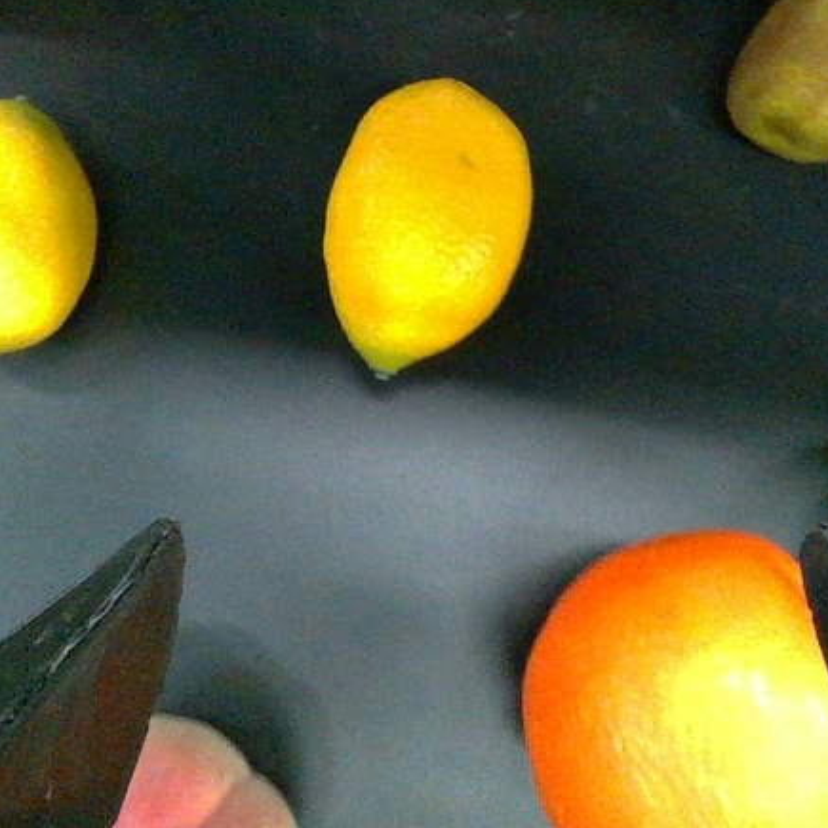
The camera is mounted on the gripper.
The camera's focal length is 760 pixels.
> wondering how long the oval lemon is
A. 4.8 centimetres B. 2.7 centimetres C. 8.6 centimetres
C
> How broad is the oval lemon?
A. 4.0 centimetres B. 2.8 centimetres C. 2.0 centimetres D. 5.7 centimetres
D
